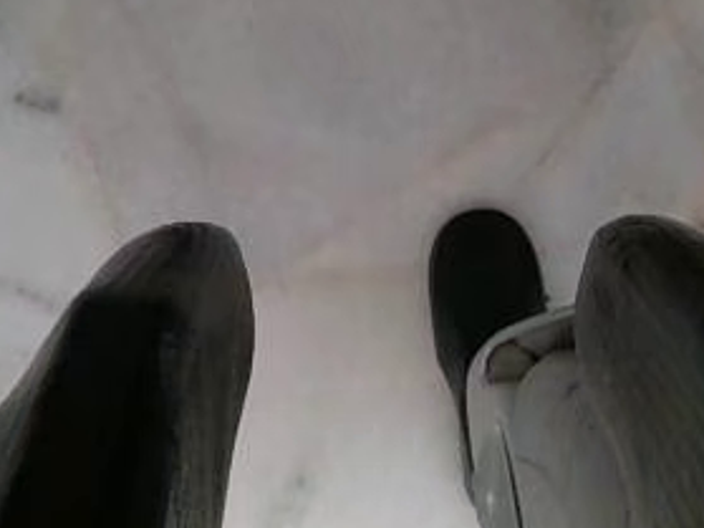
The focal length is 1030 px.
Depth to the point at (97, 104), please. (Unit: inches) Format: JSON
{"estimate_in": 27.4}
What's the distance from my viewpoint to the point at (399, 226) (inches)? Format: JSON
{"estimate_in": 26.8}
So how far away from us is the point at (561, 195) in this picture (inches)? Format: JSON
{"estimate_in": 26.5}
